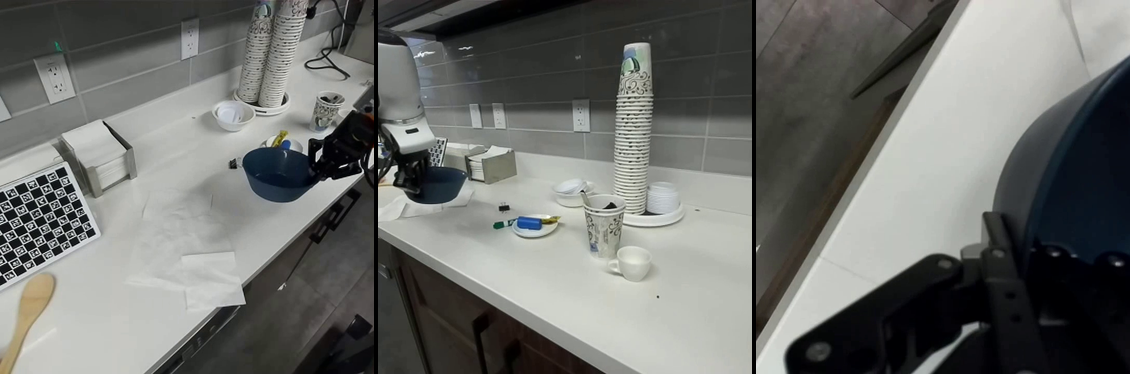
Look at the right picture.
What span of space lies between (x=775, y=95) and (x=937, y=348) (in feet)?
3.442

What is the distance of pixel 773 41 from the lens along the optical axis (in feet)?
3.290

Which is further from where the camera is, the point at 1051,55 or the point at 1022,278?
the point at 1051,55

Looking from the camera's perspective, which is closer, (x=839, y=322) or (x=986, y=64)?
(x=839, y=322)

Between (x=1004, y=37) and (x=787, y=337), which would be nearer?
(x=787, y=337)

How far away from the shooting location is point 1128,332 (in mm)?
83

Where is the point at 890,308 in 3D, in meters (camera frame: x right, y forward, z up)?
(-0.014, 0.099, -0.032)

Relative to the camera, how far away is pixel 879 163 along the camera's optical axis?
27.4 cm

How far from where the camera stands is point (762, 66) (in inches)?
39.36

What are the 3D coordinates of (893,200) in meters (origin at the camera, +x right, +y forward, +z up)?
(-0.036, 0.276, -0.010)

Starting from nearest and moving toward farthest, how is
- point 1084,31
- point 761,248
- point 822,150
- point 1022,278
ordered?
point 1022,278, point 1084,31, point 761,248, point 822,150

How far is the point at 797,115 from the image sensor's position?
1.044 metres

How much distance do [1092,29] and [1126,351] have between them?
323 mm

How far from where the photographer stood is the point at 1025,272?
0.421 ft

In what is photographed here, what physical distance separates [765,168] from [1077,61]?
92.3 cm

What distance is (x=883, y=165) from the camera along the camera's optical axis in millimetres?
275

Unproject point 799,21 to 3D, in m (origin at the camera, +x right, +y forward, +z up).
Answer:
(-0.386, 1.024, 0.446)

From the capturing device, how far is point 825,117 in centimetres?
107.0

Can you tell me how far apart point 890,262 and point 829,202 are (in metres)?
0.253

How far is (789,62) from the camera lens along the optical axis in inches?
40.31

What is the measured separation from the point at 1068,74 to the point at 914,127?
145mm

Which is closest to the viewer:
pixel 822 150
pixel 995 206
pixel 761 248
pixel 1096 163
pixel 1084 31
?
pixel 995 206

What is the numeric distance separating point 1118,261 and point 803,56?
1.082 metres
